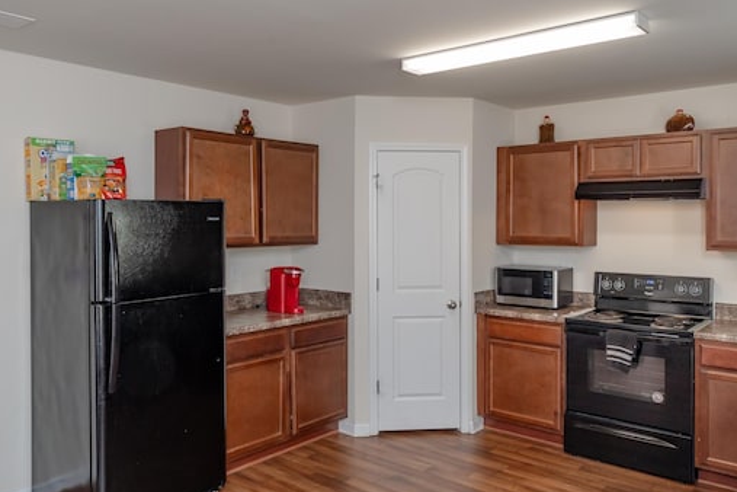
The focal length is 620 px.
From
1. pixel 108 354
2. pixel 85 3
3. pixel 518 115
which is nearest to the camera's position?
pixel 85 3

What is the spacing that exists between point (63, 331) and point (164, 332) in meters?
0.50

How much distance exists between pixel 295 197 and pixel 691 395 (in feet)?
8.96

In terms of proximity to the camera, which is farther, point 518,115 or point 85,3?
point 518,115

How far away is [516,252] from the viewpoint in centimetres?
501

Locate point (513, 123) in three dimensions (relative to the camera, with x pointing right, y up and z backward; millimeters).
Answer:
(1151, 977, -4963)

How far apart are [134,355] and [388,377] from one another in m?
1.97

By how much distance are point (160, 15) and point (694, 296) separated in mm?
3608

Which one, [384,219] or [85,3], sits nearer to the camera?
[85,3]

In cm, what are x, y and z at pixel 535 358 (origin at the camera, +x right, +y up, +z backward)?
(112, -76, -427)

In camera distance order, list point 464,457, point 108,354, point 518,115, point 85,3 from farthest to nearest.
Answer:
1. point 518,115
2. point 464,457
3. point 108,354
4. point 85,3

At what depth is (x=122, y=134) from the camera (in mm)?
3660

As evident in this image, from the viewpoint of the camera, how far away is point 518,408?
14.3 ft

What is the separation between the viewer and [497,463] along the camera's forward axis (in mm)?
3928

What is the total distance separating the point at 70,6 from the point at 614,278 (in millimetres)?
3737

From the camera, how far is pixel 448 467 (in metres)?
3.84

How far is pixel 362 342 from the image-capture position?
4.42m

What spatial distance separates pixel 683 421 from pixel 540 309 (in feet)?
3.63

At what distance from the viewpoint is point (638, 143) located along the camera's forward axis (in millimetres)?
4064

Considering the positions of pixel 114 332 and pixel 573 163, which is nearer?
pixel 114 332

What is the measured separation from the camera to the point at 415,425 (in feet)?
14.7

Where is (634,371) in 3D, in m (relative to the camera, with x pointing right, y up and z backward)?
(1.61, -0.76, -3.86)

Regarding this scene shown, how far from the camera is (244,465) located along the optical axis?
12.6 feet
